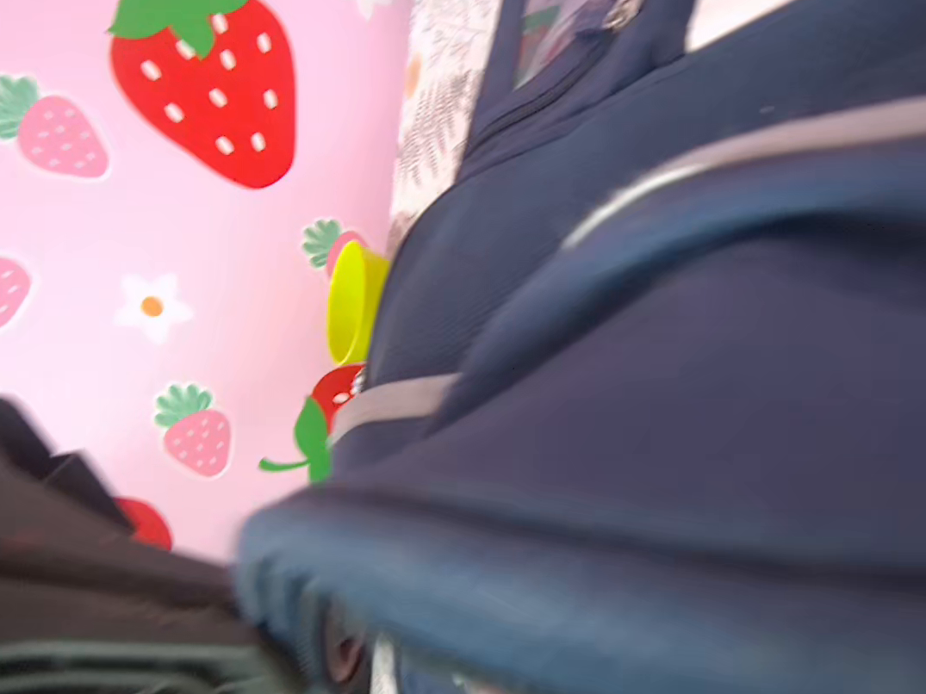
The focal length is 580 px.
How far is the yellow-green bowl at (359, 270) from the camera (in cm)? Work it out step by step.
Actual size ≈ 11.8 cm
Edge pixels: (337, 365), (366, 248)
Apparent size = √((366 − 337)² + (365 − 248)²) = 121 px
Distance from the camera = focal length × actual size ÷ apparent size = 580 × 11.8 ÷ 121 = 56.6 cm
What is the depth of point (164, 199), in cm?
57.5
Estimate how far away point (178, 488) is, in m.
0.61
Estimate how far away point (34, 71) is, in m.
0.51
